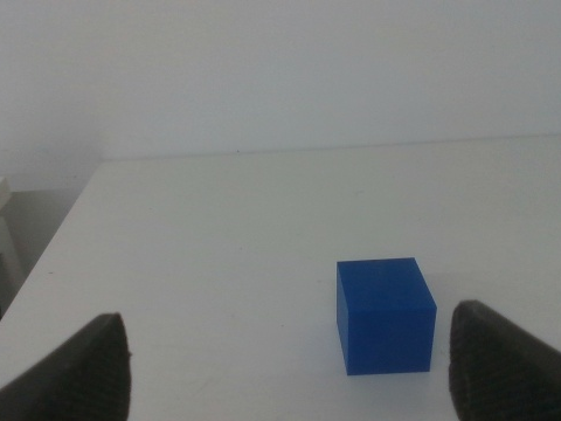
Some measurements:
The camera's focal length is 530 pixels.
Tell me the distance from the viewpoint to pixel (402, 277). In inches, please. Approx. 12.5 in.
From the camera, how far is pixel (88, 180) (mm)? Approx. 641 mm.
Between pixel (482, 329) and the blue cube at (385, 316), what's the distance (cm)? Approx. 19.8 cm.
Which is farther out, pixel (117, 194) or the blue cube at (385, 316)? Pixel (117, 194).
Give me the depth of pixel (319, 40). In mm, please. Approx. 571 mm.
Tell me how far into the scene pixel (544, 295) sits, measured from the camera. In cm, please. Approx. 37.8 cm.
